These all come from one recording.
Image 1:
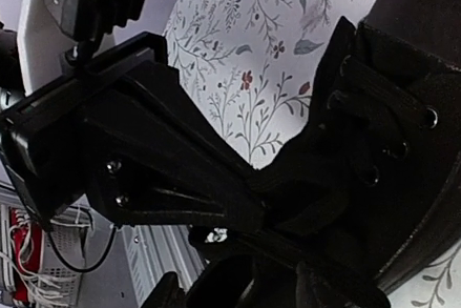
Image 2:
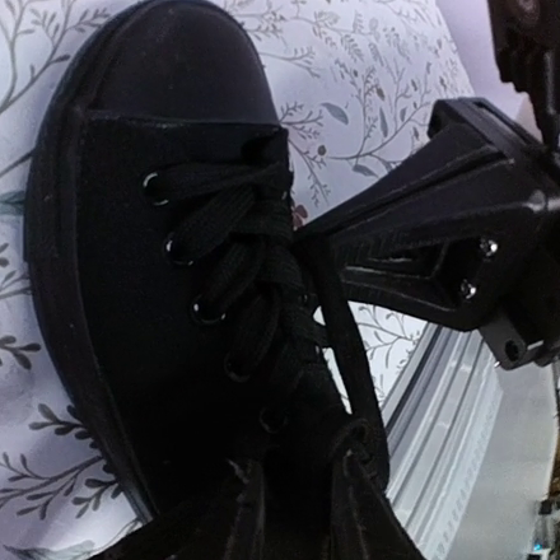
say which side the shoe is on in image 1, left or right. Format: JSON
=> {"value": "right"}
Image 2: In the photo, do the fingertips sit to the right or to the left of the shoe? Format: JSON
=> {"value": "right"}
